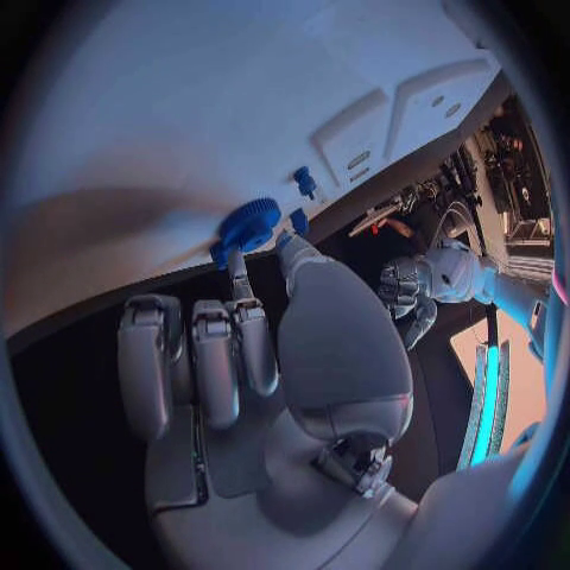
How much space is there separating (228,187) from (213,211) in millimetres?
22

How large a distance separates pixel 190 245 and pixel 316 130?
12.0 centimetres

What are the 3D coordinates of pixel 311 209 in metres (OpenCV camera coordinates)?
(0.044, -0.085, 0.217)

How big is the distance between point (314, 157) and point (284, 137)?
0.041 m

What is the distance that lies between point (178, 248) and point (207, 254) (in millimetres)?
46

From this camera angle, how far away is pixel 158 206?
0.218 feet

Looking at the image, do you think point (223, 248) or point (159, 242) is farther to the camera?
point (223, 248)

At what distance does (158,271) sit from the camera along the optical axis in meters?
0.126

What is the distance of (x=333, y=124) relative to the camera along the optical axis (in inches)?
2.97

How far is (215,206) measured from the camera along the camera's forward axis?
0.100 m

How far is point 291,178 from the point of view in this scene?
0.120 meters

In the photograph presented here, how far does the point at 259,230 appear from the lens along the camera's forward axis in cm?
13.7

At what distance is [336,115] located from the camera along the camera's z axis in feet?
0.231

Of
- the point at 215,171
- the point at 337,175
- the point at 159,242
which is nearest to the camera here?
the point at 215,171

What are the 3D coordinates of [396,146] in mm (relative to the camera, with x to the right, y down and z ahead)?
(125, -120, 123)

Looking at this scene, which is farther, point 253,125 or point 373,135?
point 373,135

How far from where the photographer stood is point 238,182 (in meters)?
0.091

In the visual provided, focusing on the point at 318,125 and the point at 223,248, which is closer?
the point at 318,125

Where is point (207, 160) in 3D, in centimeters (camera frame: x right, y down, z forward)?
(-3.4, -4.6, 6.2)

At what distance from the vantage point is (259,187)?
0.356ft

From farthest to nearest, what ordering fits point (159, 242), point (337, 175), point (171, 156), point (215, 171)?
1. point (337, 175)
2. point (159, 242)
3. point (215, 171)
4. point (171, 156)

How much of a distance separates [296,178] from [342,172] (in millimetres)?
51

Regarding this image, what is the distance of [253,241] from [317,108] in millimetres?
102
